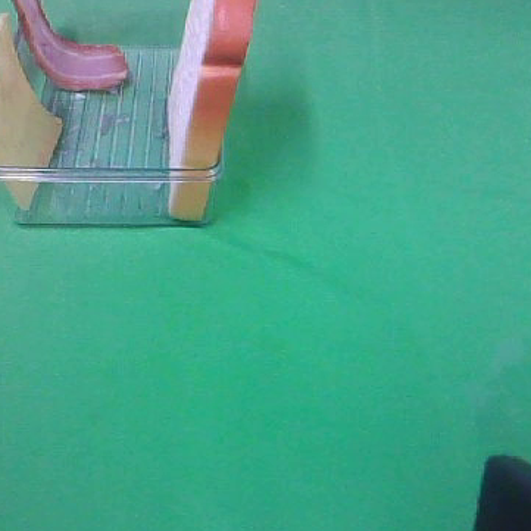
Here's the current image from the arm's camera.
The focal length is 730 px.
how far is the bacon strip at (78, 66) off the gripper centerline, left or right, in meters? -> Left 0.086m
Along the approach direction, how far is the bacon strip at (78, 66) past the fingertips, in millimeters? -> 433mm
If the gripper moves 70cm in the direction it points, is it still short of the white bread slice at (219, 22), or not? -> No
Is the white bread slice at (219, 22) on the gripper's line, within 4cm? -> No
